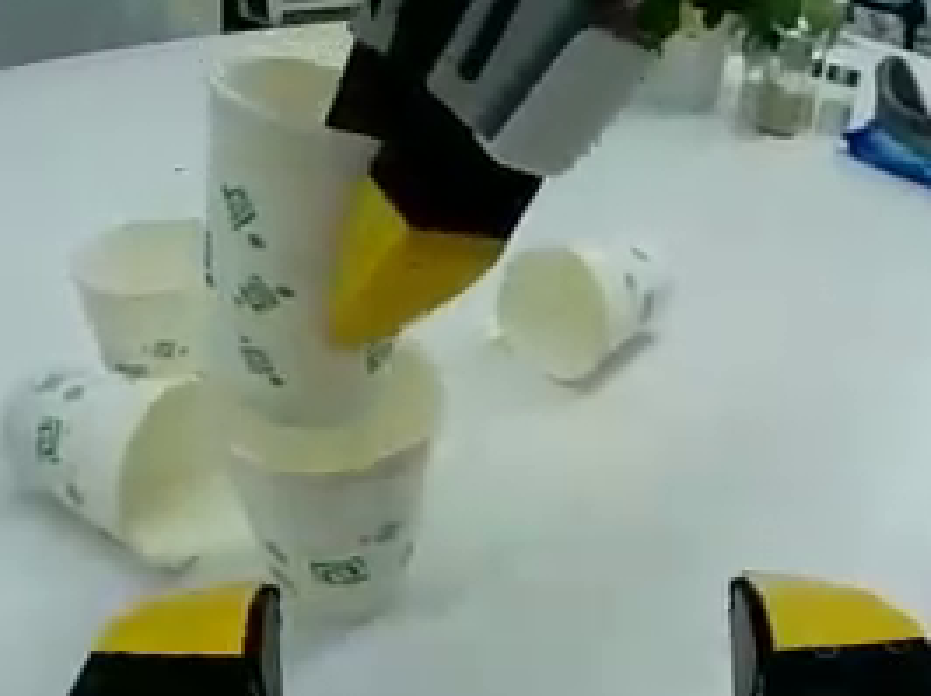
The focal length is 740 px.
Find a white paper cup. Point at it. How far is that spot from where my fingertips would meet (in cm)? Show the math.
Where the fingertips would meet: at (489, 532), depth ≈ 12.4 cm
White paper cup: at (579, 306), depth ≈ 37.6 cm
Ahead = object depth − fingertip depth = 37.6 − 12.4 = 25.2 cm
Right of the fingertips ≈ 4.1 cm
Down from the fingertips ≈ -2.1 cm
Distance = √(ahead² + right² + down²) = √(25.2² + 4.1² + (-2.1)²) = 25.6 cm
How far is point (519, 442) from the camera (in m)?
0.343
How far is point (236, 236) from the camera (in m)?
0.168
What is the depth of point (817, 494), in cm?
31.8
